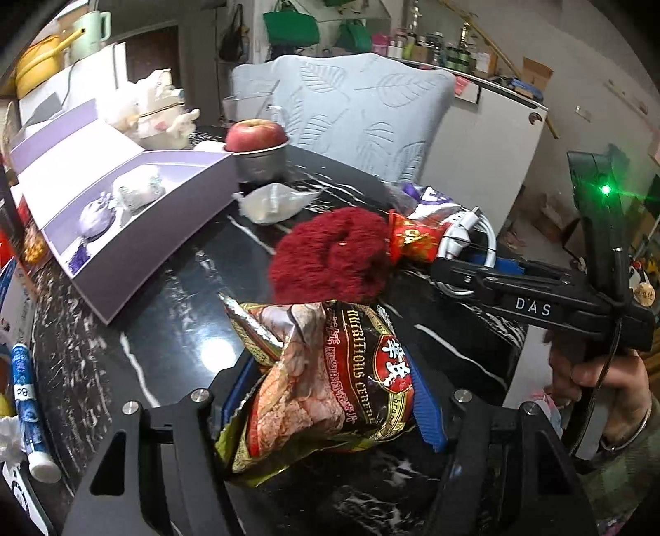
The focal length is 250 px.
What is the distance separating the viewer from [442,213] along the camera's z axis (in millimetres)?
221

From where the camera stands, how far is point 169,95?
0.944 feet

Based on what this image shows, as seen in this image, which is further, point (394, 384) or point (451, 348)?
point (451, 348)

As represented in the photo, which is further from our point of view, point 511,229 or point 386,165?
point 511,229

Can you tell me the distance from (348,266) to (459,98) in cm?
149.5

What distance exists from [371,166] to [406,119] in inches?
4.72

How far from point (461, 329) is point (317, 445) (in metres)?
0.146

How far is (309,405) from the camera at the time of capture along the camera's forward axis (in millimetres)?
80

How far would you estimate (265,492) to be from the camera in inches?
3.90

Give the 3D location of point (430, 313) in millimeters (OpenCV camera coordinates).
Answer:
(80, 27, 187)

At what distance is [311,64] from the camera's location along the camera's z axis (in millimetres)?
445

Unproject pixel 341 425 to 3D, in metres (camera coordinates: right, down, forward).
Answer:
(0.005, 0.054, 0.083)

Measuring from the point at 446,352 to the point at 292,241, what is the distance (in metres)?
0.135

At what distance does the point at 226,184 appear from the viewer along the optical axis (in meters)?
0.263

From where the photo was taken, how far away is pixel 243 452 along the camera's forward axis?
0.203ft

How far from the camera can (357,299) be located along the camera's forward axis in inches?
6.19

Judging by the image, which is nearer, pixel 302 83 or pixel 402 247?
pixel 402 247

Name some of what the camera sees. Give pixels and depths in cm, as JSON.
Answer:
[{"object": "cereal bag", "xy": [330, 379], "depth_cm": 9.0}, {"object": "table", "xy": [173, 313], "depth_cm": 17.4}]
